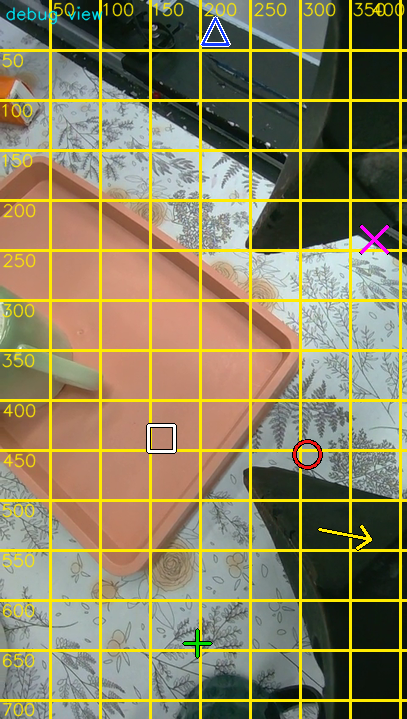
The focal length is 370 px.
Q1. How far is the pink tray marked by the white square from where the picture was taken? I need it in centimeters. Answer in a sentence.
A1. The camera sees the pink tray marked by the white square at a depth of 30 centimetres.

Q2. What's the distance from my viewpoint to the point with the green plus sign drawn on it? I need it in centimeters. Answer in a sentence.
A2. The range from the camera to the point with the green plus sign drawn on it is 27 centimetres.

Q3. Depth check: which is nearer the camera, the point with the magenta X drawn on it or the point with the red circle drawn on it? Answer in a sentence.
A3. Measured from the camera, the closer of the point with the magenta X drawn on it and the point with the red circle drawn on it is the point with the red circle drawn on it.

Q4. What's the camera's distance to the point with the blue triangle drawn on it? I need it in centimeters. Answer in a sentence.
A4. From where the picture was taken, the point with the blue triangle drawn on it is about 43 centimetres away.

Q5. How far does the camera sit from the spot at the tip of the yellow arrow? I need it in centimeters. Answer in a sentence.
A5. The spot at the tip of the yellow arrow is at a depth of 9 centimetres.

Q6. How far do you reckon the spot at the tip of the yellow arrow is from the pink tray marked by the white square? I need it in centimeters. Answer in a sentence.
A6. The pink tray marked by the white square lies at a distance from the spot at the tip of the yellow arrow of about 22 centimetres.

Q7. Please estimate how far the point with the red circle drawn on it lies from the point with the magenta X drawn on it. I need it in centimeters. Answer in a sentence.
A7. The segment joining the point with the red circle drawn on it and the point with the magenta X drawn on it has a length of 21 centimetres.

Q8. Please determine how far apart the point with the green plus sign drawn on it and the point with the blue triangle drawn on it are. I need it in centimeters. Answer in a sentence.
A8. The distance separating the point with the green plus sign drawn on it and the point with the blue triangle drawn on it is roughly 63 centimetres.

